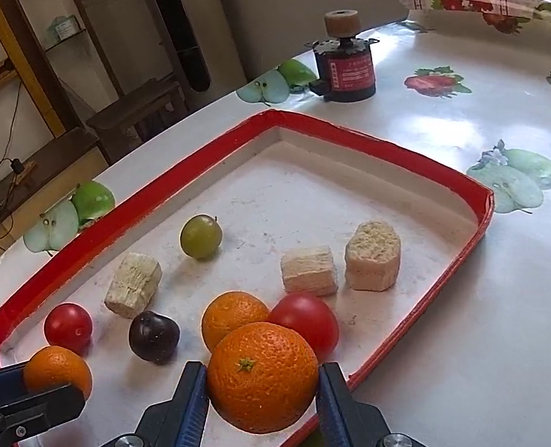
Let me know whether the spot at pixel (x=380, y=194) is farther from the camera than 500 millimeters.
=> nope
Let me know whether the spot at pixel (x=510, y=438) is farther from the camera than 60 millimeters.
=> yep
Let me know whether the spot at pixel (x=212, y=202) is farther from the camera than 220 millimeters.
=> yep
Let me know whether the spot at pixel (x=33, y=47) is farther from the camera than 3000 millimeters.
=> nope
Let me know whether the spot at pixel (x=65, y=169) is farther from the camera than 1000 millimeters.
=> yep
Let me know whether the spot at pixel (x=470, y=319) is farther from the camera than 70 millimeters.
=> yep
